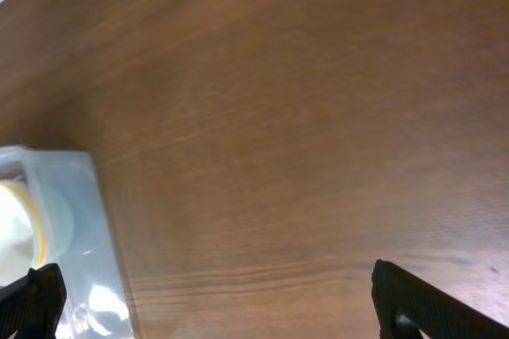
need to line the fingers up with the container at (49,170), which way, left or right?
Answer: left
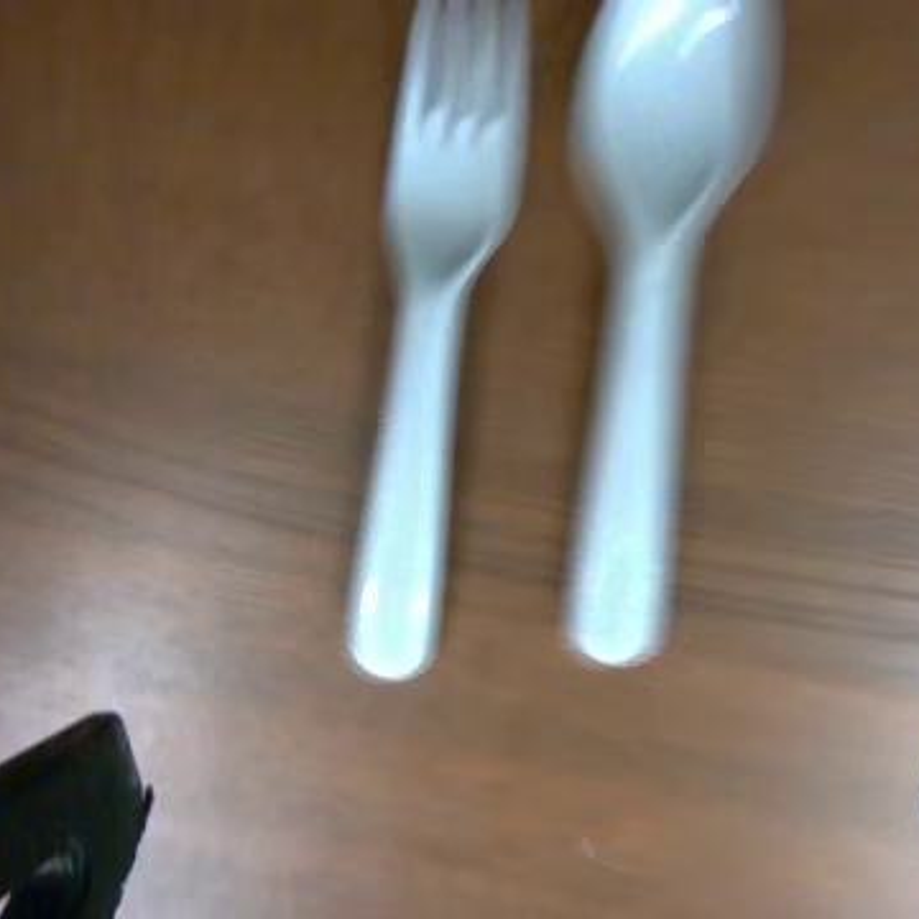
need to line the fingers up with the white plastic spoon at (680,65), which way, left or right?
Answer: right
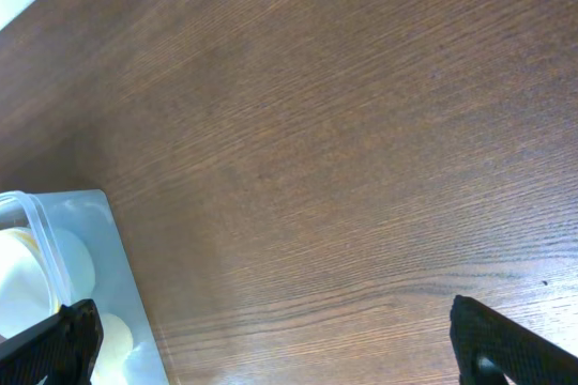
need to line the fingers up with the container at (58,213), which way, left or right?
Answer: left
